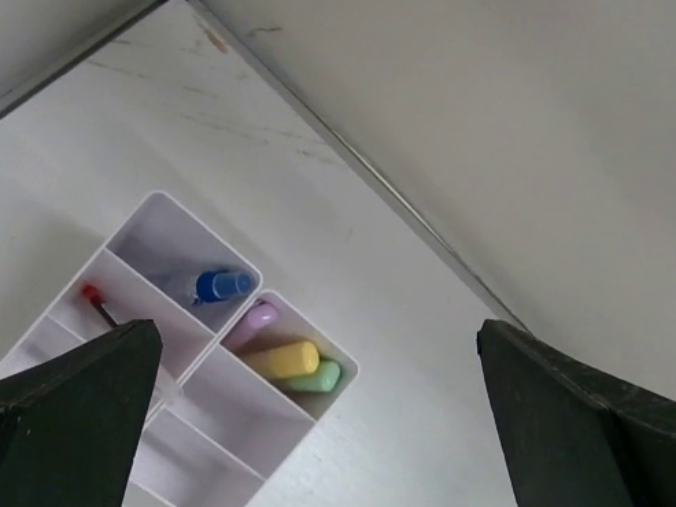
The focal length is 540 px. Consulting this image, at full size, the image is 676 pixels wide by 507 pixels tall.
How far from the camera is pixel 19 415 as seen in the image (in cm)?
8.5

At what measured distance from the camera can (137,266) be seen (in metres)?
0.443

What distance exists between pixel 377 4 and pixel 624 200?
28.1cm

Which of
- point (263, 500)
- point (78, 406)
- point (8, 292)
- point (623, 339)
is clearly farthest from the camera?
point (623, 339)

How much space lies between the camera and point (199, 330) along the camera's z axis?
1.200 feet

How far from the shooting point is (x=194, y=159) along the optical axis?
514mm

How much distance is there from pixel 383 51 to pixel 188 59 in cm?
19.3

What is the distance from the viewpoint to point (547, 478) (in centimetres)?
10.2

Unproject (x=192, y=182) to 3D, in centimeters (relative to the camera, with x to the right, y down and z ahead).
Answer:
(-13.6, -6.6, 50.7)

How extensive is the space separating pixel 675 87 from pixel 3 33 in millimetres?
510

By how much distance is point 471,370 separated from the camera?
617mm

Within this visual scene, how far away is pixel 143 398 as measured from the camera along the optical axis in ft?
0.450

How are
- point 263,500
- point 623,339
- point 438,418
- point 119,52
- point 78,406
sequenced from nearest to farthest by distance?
point 78,406 < point 263,500 < point 119,52 < point 438,418 < point 623,339

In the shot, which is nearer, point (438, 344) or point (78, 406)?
point (78, 406)

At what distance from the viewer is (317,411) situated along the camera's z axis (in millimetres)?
393

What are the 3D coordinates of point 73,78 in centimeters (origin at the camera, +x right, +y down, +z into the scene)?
(-23.4, -15.4, 47.7)

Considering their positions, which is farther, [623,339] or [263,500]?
[623,339]

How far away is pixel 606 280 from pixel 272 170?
36.9 cm

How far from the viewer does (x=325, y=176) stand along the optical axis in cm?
58.7

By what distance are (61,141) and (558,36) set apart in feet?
1.349

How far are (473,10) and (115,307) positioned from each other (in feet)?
1.193

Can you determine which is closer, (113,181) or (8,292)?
(8,292)

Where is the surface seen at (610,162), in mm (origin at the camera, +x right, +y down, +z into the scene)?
(234, -78, 460)
